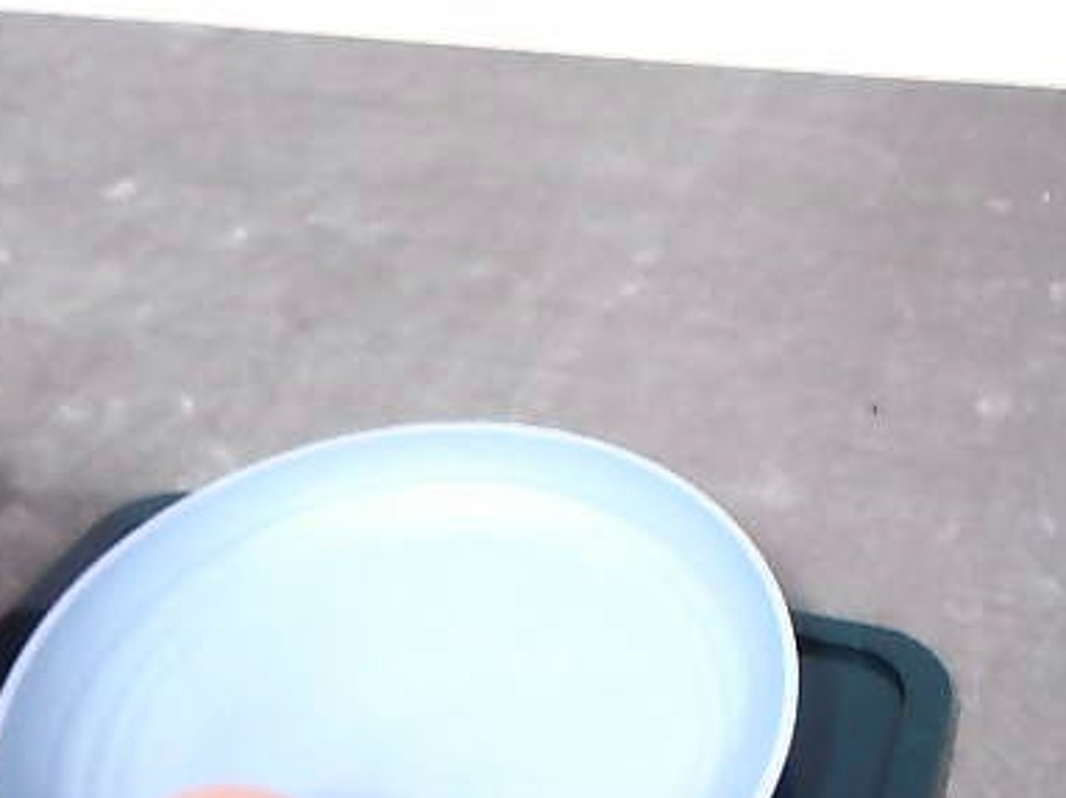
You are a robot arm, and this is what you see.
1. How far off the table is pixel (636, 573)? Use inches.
0.6 in.
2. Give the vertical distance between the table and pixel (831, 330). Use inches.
0.0 in.
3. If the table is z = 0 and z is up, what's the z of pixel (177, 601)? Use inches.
0.7 in.
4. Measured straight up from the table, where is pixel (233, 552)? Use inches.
0.8 in.
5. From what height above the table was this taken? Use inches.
10.3 in.
